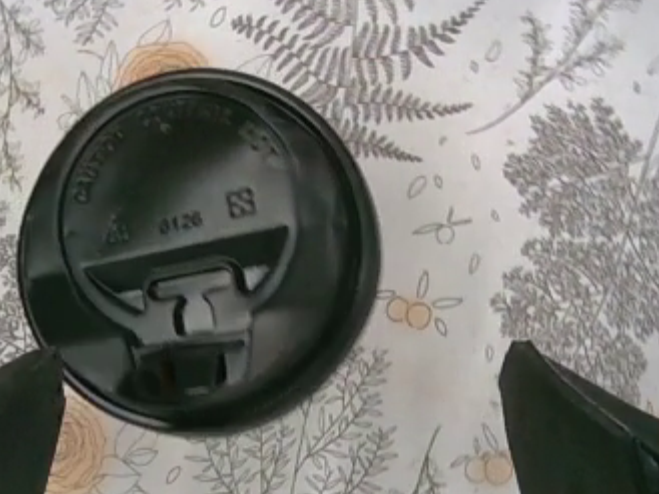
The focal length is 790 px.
Does reaching the lid near (x=197, y=253) mean moving the hand left or right?
=> left
gripper pushed 0.06m where it points... still short of the lid near (x=197, y=253)? (Y/N)
=> N
